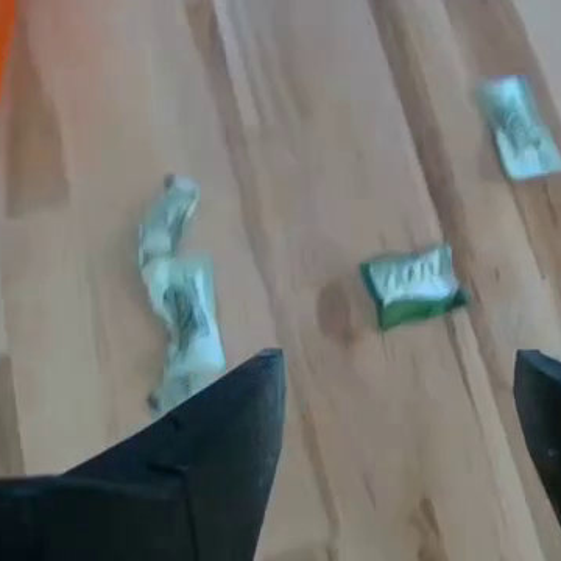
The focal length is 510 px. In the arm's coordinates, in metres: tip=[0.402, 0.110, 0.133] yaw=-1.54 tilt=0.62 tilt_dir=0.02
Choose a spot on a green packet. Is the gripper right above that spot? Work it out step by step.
Green packet: pixel (410, 281)
Where the gripper would land: (377, 394)
Gap right in the image ≈ 0.017 m
Gap up in the image ≈ 0.055 m
Image right, in the arm's axes = (cos(yaw), sin(yaw)) = (cos(-1.54), sin(-1.54)) = (0.031, -1.000)
Image up, in the arm's axes = (-sin(yaw), cos(yaw)) = (1.000, 0.031)
Move = gap right × image right + gap up × image up = 0.017 × (0.031, -1.000) + 0.055 × (1.000, 0.031) = (0.056, -0.015) m
Goal = tip + move = (0.402, 0.110) + (0.056, -0.015) = (0.458, 0.095) m
Distance to move = √(0.056² + (-0.015)²) = 0.058 m
Lined up (within 0.02 m)? 0.058 ≥ 0.02, so no
